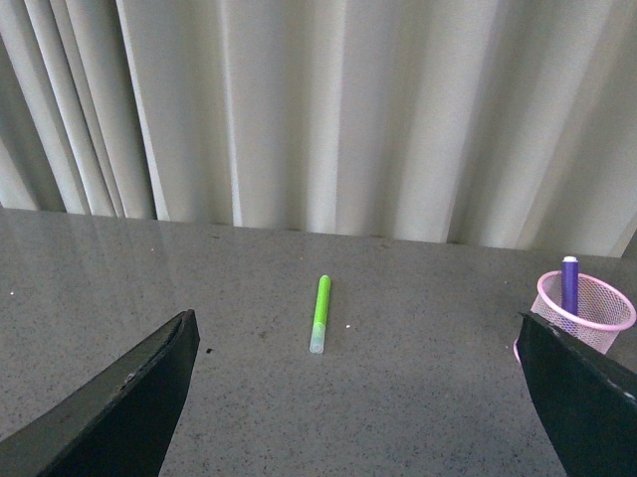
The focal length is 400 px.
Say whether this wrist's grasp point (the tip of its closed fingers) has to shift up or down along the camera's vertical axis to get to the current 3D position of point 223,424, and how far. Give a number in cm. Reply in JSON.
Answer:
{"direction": "down", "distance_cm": 14.5}

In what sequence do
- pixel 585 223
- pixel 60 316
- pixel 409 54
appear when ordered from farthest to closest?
pixel 585 223 > pixel 409 54 > pixel 60 316

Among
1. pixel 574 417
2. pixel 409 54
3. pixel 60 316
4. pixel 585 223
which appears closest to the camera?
pixel 574 417

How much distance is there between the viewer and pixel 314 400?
390 millimetres

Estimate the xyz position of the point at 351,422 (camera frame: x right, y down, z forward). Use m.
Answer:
(0.031, 0.168, 0.372)

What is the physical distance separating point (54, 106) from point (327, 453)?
2.010ft

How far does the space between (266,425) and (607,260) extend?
625 mm

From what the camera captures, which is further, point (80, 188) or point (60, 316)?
point (80, 188)

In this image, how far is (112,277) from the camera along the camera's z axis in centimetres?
55.1

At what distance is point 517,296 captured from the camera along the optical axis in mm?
559

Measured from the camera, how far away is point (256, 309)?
1.659 feet

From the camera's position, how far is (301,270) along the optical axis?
58.4 centimetres

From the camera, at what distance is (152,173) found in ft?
2.08

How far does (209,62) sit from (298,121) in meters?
0.15

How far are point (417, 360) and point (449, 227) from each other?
0.30m

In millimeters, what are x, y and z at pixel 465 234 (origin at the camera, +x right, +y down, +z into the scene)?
(260, -18, 704)

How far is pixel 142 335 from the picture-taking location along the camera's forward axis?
0.46 metres

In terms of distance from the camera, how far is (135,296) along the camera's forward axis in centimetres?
51.9

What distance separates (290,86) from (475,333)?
0.42m

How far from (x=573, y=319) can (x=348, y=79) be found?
0.39 m

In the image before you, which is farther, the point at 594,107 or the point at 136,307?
the point at 594,107

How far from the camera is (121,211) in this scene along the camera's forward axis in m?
0.69

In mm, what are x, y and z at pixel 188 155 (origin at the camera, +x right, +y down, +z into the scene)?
(-210, -143, 639)

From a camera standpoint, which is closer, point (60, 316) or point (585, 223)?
point (60, 316)

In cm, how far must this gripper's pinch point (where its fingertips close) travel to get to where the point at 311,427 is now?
30.3

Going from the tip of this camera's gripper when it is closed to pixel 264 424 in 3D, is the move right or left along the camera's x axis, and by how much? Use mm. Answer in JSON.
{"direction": "left", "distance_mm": 59}

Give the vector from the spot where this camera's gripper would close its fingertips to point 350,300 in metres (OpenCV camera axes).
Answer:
(0.034, 0.054, 0.427)
